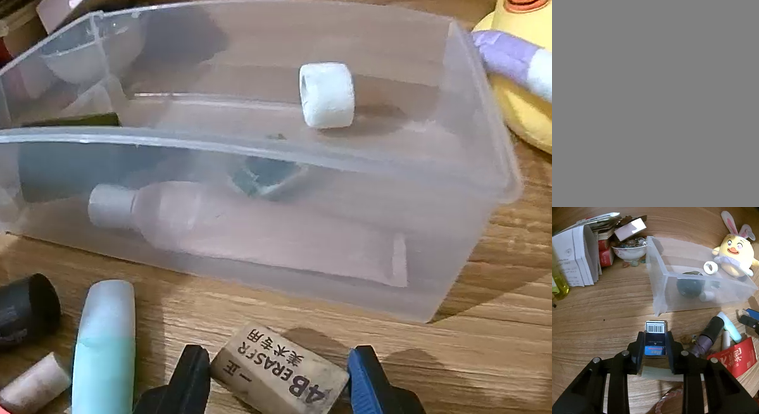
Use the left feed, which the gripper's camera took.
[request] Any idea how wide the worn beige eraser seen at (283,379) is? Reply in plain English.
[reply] For the worn beige eraser seen at (283,379), the width is 2.5cm.
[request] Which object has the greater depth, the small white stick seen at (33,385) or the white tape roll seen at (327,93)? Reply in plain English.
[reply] Checking the small white stick seen at (33,385) against the white tape roll seen at (327,93), the farther from the camera turns out to be the white tape roll.
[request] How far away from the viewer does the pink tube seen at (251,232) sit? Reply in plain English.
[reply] Seen from the camera, the pink tube seen at (251,232) lies at a depth of 13.0cm.
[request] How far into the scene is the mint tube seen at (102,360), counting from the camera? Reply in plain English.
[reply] The distance from the camera to the mint tube seen at (102,360) comes out to 12.8cm.
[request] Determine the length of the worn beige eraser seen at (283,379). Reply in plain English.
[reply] Along its longest axis, the worn beige eraser seen at (283,379) measures 3.9cm.
